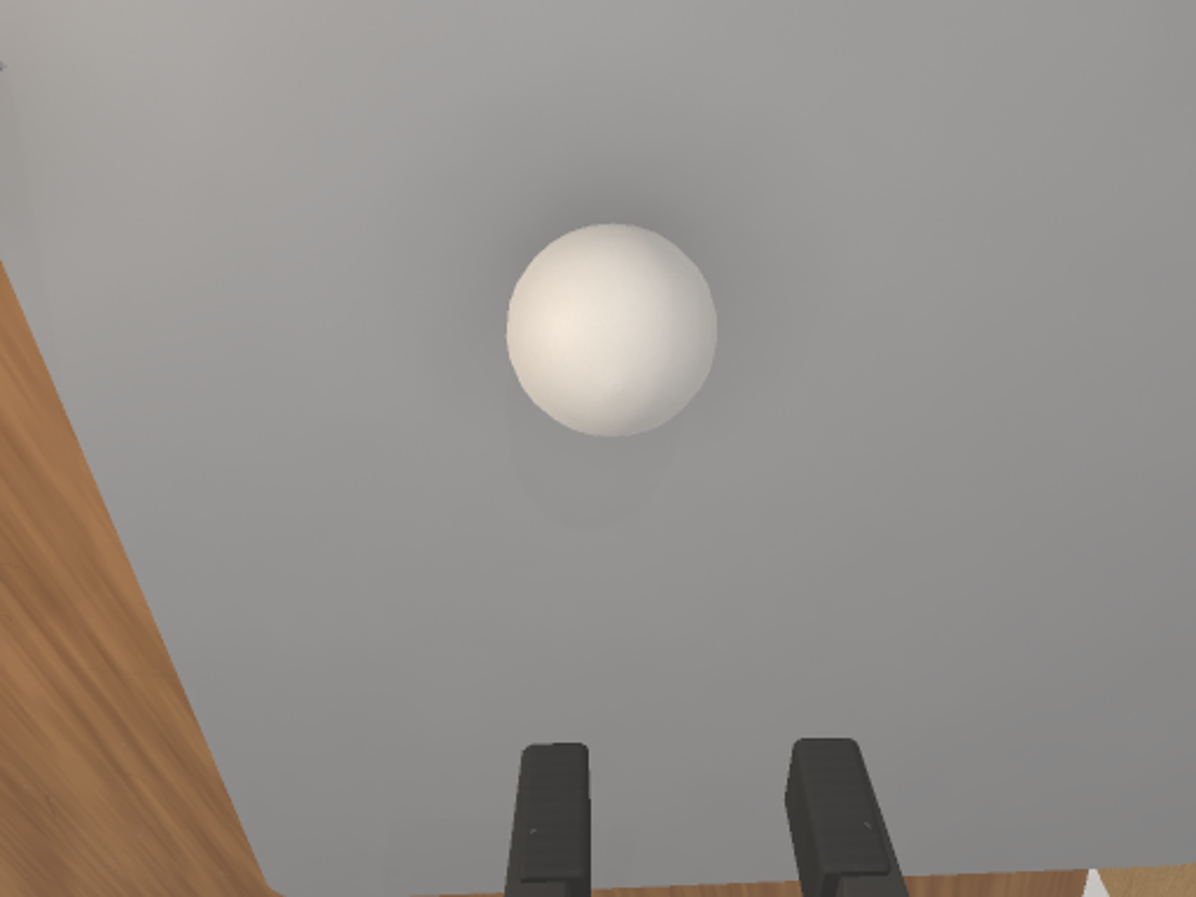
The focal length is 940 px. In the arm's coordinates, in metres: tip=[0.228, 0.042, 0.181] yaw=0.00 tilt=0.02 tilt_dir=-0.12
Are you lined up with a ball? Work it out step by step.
Ball: pixel (610, 330)
Going straight down, the gripper lands at: (640, 388)
Gap right in the image ≈ -0.005 m
Gap up in the image ≈ 0.013 m
Image right, in the arm's axes = (cos(yaw), sin(yaw)) = (cos(0.00), sin(0.00)) = (1.000, 0.000)
Image up, in the arm's axes = (-sin(yaw), cos(yaw)) = (0.000, 1.000)
Move = gap right × image right + gap up × image up = -0.005 × (1.000, 0.000) + 0.013 × (0.000, 1.000) = (-0.005, 0.013) m
New position = tip + move = (0.228, 0.042) + (-0.005, 0.013) = (0.223, 0.055) m
Distance to move = √((-0.005)² + 0.013²) = 0.014 m
Lined up (within 0.02 m)? 0.014 < 0.02, so yes
